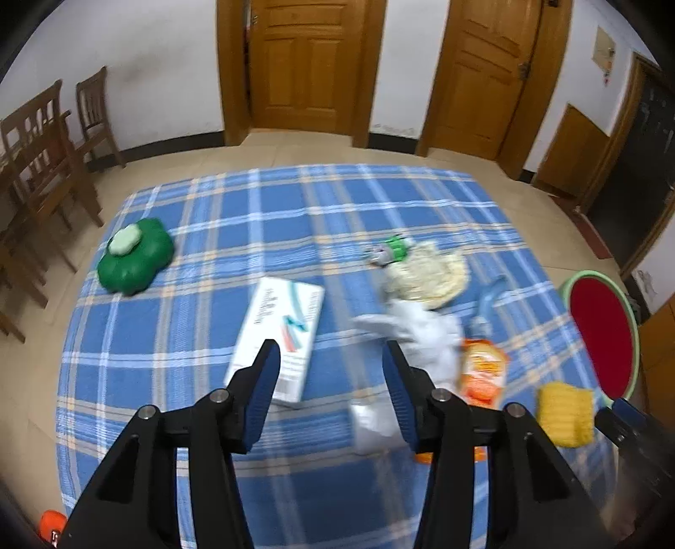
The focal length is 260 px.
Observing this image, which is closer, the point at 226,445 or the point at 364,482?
the point at 226,445

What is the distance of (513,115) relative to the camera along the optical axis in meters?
1.459

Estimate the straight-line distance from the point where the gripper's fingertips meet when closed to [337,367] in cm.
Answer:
5.5

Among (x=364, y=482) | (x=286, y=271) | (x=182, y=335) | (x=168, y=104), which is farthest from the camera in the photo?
(x=168, y=104)

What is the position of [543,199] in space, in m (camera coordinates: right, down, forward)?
(1.767, -0.673, 1.591)

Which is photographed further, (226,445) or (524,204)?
(524,204)

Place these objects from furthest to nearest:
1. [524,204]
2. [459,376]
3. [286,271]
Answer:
[524,204], [286,271], [459,376]

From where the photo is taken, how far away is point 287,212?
277 millimetres

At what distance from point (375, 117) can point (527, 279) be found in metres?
1.597

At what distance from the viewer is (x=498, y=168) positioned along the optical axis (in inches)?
69.81

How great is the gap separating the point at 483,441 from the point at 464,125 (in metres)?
2.245

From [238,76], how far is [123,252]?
1.784 metres

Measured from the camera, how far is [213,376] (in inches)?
6.50

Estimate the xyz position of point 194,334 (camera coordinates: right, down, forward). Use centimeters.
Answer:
(-11.2, 4.4, 18.3)

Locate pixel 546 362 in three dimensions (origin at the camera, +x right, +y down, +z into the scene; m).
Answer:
(0.206, 0.081, 0.180)

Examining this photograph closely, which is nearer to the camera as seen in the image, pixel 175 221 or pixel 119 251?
pixel 119 251

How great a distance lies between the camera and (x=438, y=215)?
11.60 inches

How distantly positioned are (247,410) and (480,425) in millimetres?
73

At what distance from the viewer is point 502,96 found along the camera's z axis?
52.99 inches

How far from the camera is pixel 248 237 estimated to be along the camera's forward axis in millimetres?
250

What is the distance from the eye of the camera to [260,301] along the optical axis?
0.597ft

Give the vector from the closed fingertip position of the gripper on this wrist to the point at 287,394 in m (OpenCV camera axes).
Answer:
(-0.028, 0.035, 0.015)

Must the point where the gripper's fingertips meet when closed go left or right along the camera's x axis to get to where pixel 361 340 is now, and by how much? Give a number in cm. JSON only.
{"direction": "right", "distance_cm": 2.1}

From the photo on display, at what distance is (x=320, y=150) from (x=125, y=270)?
1613mm

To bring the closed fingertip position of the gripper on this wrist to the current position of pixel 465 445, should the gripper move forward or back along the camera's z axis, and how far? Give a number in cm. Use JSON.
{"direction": "back", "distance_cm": 7.9}

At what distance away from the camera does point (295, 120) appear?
1680 mm

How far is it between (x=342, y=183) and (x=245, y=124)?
1.797 m
